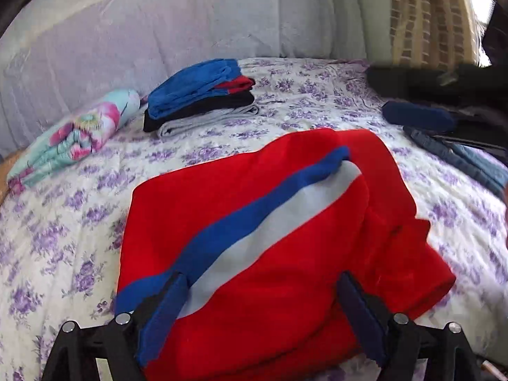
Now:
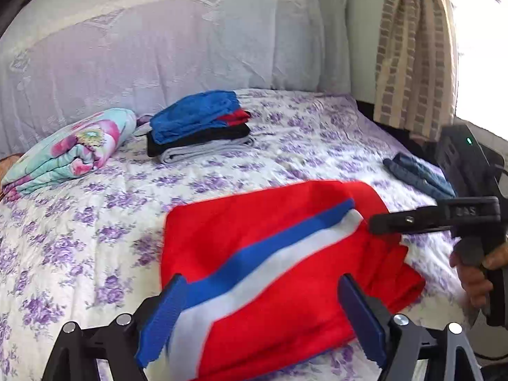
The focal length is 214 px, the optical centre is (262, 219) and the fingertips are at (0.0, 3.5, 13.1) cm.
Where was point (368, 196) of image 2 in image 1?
[371, 147]
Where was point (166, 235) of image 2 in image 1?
[129, 214]
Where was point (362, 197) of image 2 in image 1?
[362, 147]
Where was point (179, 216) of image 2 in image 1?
[144, 191]
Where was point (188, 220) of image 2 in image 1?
[153, 194]
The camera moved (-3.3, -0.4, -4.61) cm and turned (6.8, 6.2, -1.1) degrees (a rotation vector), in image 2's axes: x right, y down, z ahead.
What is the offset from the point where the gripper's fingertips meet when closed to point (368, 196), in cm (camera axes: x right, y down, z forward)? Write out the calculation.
Match in image 1: (371, 147)
Lens distortion: too large to triangulate
Estimated depth ≈ 18.7 cm
Right of the camera ≈ 10.2 cm
Down from the camera ≈ -2.3 cm
Offset = (right, down, depth) - fingertips = (10.2, -2.3, 18.7) - (0.0, 3.5, 13.1) = (10.2, -5.8, 5.6) cm
Is that point where the fingertips would close? no
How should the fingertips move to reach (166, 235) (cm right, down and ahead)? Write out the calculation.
Match in image 1: (129, 214)
Lens distortion: too large to triangulate
Estimated depth ≈ 18.6 cm
Right of the camera ≈ -9.0 cm
Down from the camera ≈ 1.5 cm
Offset = (right, down, depth) - fingertips = (-9.0, 1.5, 18.6) - (0.0, 3.5, 13.1) = (-9.0, -2.0, 5.5) cm
Is that point where the fingertips would close? no
